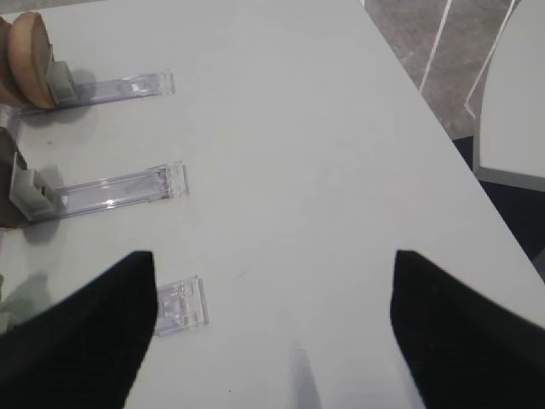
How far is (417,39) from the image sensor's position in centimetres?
180.0

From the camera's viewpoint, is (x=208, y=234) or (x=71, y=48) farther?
(x=71, y=48)

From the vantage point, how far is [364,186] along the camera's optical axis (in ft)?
1.297

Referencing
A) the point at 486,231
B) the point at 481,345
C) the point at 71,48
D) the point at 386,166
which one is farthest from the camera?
the point at 71,48

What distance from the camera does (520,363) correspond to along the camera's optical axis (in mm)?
64

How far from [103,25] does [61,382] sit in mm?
582

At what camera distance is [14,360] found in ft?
0.215

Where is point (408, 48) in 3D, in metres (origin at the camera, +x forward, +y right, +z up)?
(1.759, 0.560, 0.599)

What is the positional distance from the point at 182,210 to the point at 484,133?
1.211 feet

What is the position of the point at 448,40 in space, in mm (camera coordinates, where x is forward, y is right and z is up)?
(1798, 744, 648)

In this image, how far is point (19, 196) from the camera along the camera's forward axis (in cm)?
34.7

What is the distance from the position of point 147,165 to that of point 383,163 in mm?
234

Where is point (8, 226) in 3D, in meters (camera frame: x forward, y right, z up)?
(0.337, -0.214, -0.028)

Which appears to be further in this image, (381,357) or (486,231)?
(486,231)

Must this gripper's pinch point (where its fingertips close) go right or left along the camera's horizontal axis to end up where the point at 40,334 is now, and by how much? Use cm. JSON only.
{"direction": "left", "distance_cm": 4.2}

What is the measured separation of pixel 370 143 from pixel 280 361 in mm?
234

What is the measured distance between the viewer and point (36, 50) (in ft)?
1.294

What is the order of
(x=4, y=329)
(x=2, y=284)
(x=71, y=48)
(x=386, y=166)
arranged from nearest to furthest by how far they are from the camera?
(x=4, y=329) < (x=2, y=284) < (x=386, y=166) < (x=71, y=48)

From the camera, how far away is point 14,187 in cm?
34.1

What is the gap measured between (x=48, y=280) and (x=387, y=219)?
0.290 m

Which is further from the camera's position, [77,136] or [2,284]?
[77,136]

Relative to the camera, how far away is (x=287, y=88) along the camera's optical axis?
0.481 m

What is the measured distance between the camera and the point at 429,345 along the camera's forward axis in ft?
0.320

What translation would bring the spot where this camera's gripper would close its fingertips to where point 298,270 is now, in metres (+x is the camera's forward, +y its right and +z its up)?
(0.222, 0.020, -0.040)

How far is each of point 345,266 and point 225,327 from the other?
0.357 ft

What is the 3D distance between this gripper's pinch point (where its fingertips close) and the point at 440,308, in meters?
0.048

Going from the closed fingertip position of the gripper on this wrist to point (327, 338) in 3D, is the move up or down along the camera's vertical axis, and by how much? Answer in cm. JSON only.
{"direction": "down", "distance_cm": 8.5}
